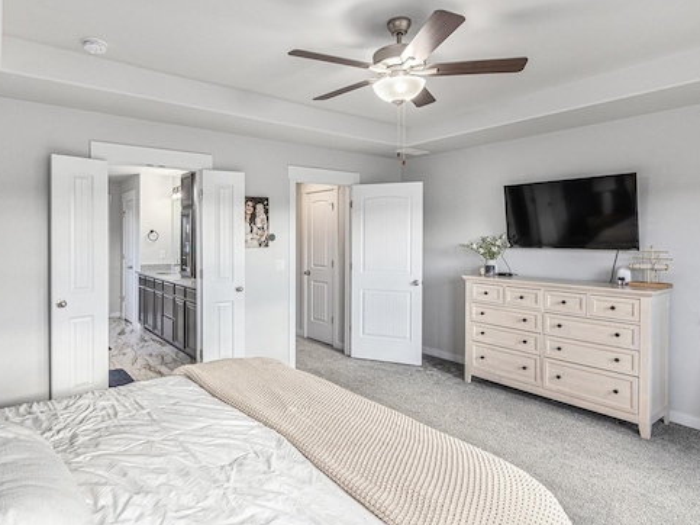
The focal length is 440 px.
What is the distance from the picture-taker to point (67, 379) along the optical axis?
3.14 m

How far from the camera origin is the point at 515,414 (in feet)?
12.2

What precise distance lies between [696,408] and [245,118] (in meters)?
4.16

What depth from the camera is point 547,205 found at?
4303mm

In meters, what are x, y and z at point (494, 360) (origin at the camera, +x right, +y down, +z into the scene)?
(1.31, 0.89, 4.28)

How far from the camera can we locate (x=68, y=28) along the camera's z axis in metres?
2.41

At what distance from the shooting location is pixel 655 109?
145 inches

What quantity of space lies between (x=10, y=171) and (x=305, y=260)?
12.5 feet

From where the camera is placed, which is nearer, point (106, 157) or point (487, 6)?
point (487, 6)

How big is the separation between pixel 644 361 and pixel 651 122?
189cm

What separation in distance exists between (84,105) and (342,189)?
10.3ft

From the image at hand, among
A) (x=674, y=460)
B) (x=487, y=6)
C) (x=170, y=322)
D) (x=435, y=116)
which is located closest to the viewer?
(x=487, y=6)

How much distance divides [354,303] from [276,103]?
244cm

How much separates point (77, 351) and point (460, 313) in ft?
12.5

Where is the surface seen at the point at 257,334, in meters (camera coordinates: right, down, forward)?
(-0.95, 0.72, 4.45)

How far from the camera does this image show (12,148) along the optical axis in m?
2.94

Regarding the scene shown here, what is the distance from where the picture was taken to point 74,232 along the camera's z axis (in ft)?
10.2

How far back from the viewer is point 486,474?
59.2 inches

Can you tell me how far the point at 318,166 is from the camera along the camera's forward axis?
4854mm

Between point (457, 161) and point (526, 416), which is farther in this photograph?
point (457, 161)

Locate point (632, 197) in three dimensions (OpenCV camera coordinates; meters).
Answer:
(2.23, -0.52, 3.79)

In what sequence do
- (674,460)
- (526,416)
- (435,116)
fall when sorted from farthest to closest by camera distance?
(435,116)
(526,416)
(674,460)

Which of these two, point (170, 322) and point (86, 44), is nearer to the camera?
point (86, 44)
